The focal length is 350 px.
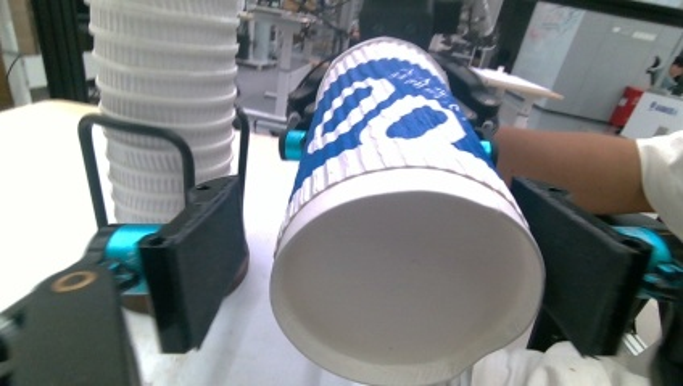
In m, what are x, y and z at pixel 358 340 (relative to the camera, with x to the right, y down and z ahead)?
(0.004, 0.034, 0.081)

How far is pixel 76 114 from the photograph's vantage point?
527 millimetres

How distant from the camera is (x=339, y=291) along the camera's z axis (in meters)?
0.07

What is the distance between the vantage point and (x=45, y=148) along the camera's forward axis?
1.356 feet

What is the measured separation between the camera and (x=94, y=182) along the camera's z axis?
0.709 ft

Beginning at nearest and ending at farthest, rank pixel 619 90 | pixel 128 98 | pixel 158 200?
pixel 128 98
pixel 158 200
pixel 619 90

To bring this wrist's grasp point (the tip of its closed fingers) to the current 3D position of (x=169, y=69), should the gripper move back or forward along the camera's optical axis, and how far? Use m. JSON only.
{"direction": "forward", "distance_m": 0.070}

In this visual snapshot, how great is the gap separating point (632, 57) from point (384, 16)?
5039 millimetres

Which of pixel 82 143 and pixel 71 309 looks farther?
pixel 82 143

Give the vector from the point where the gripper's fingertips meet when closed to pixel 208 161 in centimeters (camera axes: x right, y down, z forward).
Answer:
(-9.2, -2.7, 10.3)

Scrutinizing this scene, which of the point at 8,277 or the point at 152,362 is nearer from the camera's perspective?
the point at 152,362

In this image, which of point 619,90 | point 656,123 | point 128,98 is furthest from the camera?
point 619,90

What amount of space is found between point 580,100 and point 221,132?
4941 millimetres

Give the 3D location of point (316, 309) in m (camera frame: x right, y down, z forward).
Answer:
(-0.006, 0.026, 0.077)

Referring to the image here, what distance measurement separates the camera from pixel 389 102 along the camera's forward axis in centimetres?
9.4

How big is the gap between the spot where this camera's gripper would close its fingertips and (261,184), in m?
0.33

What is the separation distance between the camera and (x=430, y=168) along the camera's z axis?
0.221ft

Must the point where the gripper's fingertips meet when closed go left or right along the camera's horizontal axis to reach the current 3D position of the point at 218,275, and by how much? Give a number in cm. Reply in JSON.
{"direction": "left", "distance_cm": 4.1}

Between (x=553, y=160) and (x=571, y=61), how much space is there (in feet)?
15.08

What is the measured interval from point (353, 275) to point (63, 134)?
54.2 centimetres

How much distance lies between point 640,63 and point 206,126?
203.43 inches

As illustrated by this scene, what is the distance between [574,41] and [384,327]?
191.81 inches

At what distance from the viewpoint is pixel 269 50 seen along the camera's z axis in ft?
13.16

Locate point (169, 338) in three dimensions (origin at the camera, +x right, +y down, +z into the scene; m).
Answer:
(-0.037, 0.032, 0.076)

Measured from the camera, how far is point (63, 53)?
1.11m

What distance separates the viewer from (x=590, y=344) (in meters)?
0.07
